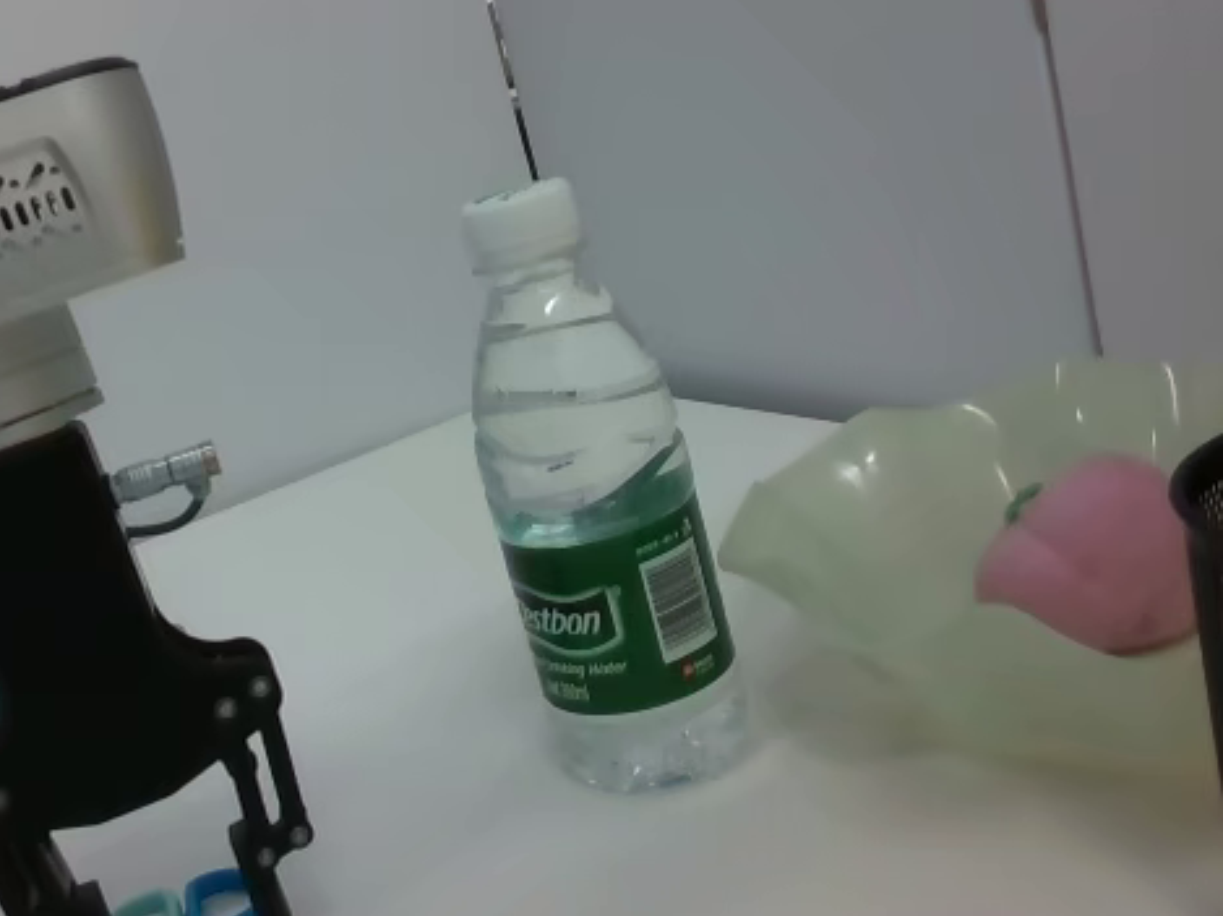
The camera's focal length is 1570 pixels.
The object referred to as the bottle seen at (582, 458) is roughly 17.7 cm long.
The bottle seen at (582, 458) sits 43.7 cm from the camera.
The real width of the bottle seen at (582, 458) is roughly 5.8 cm.
